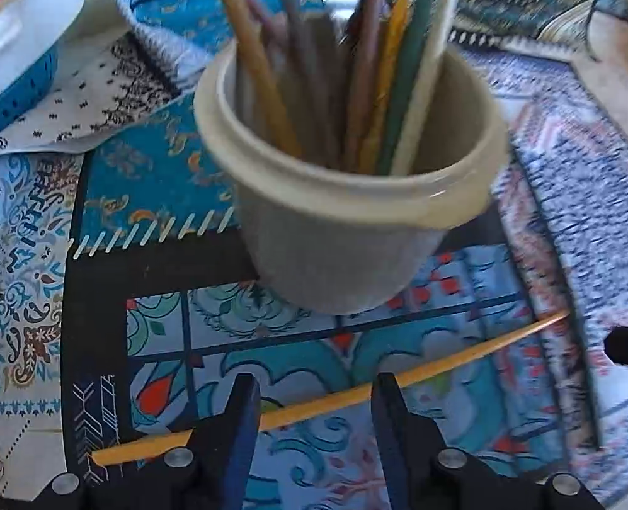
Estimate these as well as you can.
I need to know which of the surface at (220,369) and the beige cup @ (336,242) is farther from the camera. Answer in a sentence.
Answer: Depth comparison of the surface at (220,369) and the beige cup @ (336,242): the farther is the surface at (220,369).
How far off is the surface at (198,242) from whoever took this picture (meters)? Round it. Answer in a sentence.
Answer: From where the picture was taken, the surface at (198,242) is about 0.18 m away.
When you look at this photo, can you tell me which of the two, the surface at (198,349) or the surface at (77,207), is positioned farther away from the camera that took it? Answer in a sentence.
Answer: Between the surface at (198,349) and the surface at (77,207), the one lying at greater depth is the surface at (77,207).
Tell me: the surface at (623,247) or the surface at (283,66), which is nearer the camera? Answer in a sentence.
Answer: Comparing how far the surface at (623,247) and the surface at (283,66) are from the camera, the nearer is the surface at (283,66).
Distance of the beige cup @ (336,242) relative to the surface at (198,349) (meters)? Round it. Answer in a sentence.
Answer: The 3D distance between the surface at (198,349) and the beige cup @ (336,242) comes to 0.09 m.
How distant is the surface at (623,247) from the surface at (198,242) (meters)? Round it. Answer in a sentence.
Answer: The real-world distance between the surface at (198,242) and the surface at (623,247) is approximately 0.26 m.
Distance of the surface at (179,351) from the lens (meters)? Round it. Answer in a sentence.
Answer: The distance from the camera to the surface at (179,351) is 0.16 m.
